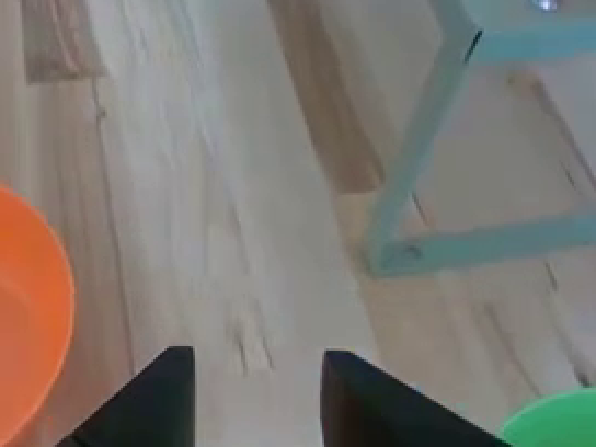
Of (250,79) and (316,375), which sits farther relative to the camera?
(250,79)

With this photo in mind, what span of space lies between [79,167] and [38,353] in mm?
92

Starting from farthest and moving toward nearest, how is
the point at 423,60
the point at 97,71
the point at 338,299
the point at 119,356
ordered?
the point at 423,60
the point at 97,71
the point at 338,299
the point at 119,356

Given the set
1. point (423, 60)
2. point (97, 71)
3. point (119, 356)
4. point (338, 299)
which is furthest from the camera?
point (423, 60)

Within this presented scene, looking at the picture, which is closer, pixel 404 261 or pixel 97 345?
pixel 97 345

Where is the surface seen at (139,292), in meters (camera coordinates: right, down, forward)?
(-0.065, 0.028, 0.281)

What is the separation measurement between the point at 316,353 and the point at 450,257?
3.02 inches

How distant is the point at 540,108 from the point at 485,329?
0.435ft

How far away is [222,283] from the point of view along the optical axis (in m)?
0.290

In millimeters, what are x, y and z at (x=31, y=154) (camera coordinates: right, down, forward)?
(-121, -31, 310)

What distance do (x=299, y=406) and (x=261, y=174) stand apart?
0.109 meters

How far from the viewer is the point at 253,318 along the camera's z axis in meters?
0.284

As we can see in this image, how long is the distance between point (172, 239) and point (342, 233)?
0.074m

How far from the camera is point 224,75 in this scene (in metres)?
0.355

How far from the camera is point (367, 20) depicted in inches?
15.48

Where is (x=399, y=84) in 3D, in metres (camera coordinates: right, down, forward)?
(0.049, -0.069, 0.371)

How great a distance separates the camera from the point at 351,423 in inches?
3.57

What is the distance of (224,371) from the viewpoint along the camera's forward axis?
269mm

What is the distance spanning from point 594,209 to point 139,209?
0.676 feet

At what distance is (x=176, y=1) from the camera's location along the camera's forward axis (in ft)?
1.247

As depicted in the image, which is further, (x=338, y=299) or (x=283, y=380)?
(x=338, y=299)

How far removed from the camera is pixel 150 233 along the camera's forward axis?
0.297 m

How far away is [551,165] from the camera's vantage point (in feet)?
1.167
